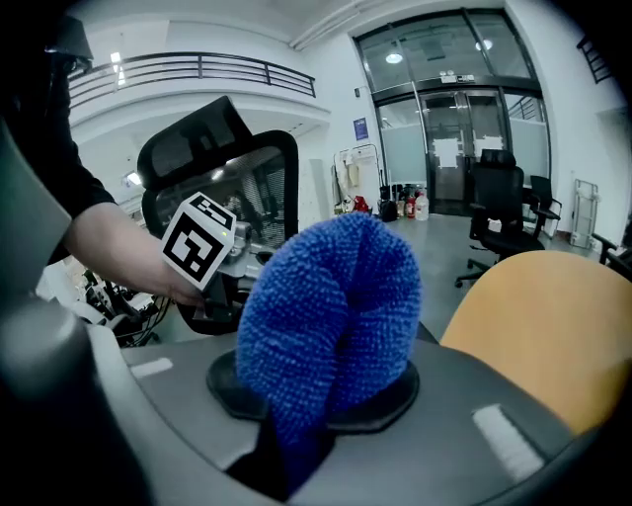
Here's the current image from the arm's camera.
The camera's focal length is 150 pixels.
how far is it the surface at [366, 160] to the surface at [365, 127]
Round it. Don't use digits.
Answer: seventy centimetres
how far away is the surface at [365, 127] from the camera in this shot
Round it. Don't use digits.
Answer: two hundred fifty-one centimetres
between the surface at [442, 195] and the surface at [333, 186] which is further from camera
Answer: the surface at [333, 186]
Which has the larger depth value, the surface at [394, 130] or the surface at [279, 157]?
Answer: the surface at [394, 130]
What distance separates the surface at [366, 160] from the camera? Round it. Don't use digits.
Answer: two hundred seventy-five centimetres
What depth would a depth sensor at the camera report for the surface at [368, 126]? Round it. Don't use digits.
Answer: two hundred forty-six centimetres
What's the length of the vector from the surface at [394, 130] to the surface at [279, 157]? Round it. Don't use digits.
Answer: three hundred forty-nine centimetres
